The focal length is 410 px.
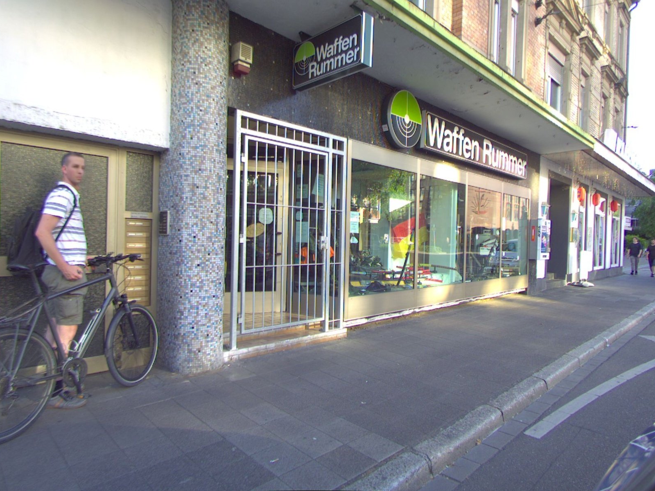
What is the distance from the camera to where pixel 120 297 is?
3610 mm

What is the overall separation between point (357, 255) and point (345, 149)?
8.62 ft

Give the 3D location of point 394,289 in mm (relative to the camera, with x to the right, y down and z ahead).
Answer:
(1076, 676, 6559)

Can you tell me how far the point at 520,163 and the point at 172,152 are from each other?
8.20m

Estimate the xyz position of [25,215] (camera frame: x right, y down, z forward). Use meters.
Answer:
(-2.44, -0.23, 3.23)

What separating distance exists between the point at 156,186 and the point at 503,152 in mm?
7373

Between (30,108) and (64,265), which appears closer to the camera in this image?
(64,265)

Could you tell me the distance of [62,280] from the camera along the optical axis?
313cm

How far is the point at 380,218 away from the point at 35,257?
599 cm

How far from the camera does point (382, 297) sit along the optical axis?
6268 mm

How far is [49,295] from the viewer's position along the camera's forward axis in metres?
3.03

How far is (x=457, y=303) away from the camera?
334 inches

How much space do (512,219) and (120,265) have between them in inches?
394

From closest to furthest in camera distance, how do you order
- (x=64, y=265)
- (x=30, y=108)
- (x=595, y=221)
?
(x=64, y=265) < (x=30, y=108) < (x=595, y=221)

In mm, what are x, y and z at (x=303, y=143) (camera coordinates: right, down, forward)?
(-301, -1219, 5025)

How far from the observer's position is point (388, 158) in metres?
6.27

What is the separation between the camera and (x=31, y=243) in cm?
311

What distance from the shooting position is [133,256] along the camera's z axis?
13.7 ft

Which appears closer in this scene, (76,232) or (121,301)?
(76,232)

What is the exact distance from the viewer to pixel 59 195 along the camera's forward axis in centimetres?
312

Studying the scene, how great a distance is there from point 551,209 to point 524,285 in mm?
4550

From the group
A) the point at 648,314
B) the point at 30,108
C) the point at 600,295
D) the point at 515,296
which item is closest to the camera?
the point at 30,108

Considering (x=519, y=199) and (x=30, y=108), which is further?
(x=519, y=199)
